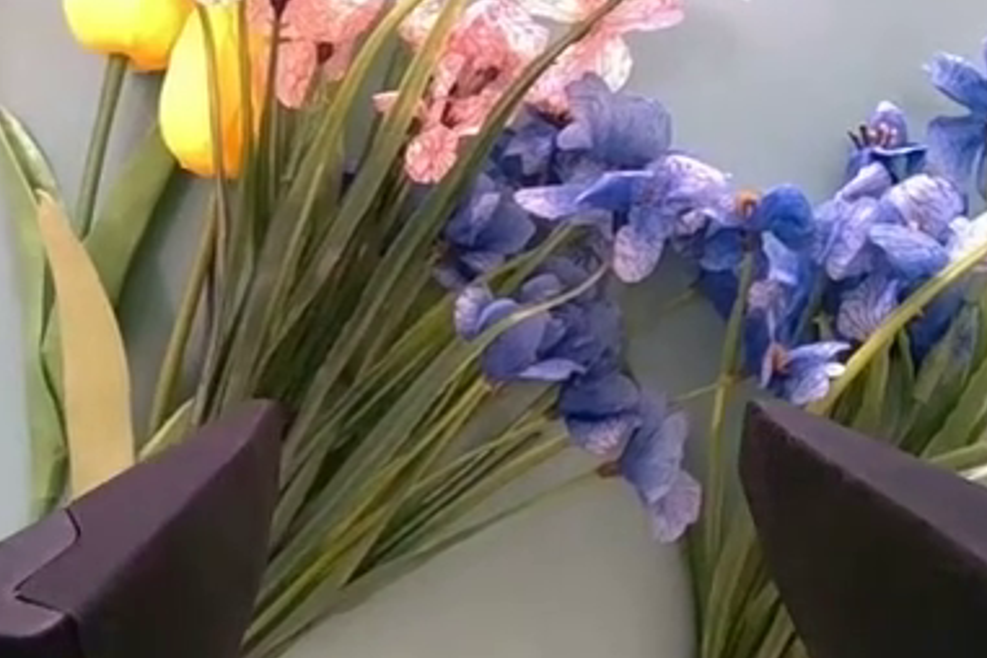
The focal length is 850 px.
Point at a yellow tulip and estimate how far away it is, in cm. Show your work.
Pixel: (187, 99)
Endpoints: (192, 172), (233, 6)
Size in the image = √((233 - 192)² + (172 - 6)²) = 171 px
Actual size ≈ 4.1 cm
Distance = focal length · actual size / size in the image = 850 · 4.1 / 171 = 20.4 cm
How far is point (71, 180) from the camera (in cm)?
23.3
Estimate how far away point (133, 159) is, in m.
0.225
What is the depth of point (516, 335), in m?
0.173
